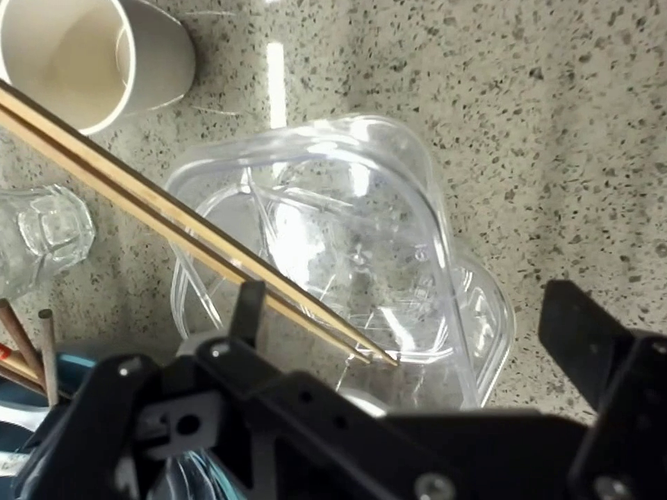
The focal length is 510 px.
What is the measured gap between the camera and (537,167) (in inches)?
12.59

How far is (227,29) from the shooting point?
0.34 m

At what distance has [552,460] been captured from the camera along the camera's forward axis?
86 millimetres

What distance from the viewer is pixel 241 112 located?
1.160 ft

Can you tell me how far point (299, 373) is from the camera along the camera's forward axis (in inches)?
3.88

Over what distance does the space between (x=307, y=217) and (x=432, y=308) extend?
109 millimetres

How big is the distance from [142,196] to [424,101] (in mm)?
193

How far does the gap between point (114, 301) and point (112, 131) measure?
14.4 cm

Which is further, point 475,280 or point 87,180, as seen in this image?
point 475,280

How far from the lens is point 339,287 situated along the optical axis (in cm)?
37.2

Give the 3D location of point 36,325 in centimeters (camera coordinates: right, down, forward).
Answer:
(-27.5, 7.0, 46.1)

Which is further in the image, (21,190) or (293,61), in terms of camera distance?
(21,190)

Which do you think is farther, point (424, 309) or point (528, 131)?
point (424, 309)

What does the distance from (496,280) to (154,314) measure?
27.3 centimetres

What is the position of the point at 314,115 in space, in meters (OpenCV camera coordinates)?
(-0.013, -0.090, 0.343)

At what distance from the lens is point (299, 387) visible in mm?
94

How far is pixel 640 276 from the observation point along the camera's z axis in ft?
1.06
